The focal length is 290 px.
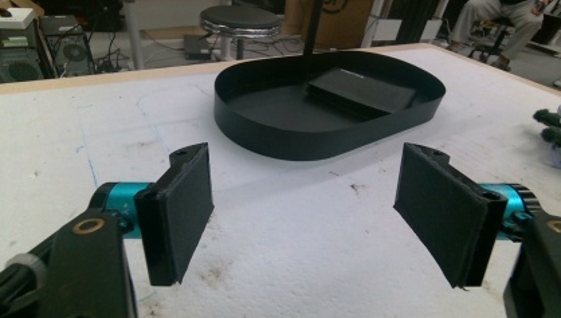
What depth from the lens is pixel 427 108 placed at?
32.6cm

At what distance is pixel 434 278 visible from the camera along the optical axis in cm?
18.0

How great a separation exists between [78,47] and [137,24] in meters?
0.346

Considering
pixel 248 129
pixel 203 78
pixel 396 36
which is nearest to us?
pixel 248 129

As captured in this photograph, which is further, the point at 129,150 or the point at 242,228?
the point at 129,150

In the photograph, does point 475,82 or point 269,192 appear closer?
point 269,192

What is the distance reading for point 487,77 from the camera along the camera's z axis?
54.2 cm

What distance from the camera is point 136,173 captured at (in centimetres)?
21.8

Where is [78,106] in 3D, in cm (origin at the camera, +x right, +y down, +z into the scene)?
(-19.5, -5.1, 27.9)

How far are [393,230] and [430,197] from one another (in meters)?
0.128

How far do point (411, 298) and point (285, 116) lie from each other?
0.205 metres

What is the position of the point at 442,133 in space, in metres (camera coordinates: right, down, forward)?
(0.186, -0.029, 0.335)

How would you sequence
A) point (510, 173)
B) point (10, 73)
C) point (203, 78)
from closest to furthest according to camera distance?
point (510, 173)
point (203, 78)
point (10, 73)

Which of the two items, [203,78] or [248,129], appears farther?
[203,78]

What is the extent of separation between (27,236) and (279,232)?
148 mm

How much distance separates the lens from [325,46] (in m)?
2.468

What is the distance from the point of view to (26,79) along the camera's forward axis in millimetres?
1138

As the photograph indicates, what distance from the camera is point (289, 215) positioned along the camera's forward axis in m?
0.206

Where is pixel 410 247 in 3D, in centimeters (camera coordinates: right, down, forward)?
(8.8, 6.0, 19.7)

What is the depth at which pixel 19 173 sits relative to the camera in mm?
203

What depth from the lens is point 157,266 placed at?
78mm

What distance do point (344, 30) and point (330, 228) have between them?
247.6 cm

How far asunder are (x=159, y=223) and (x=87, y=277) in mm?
23
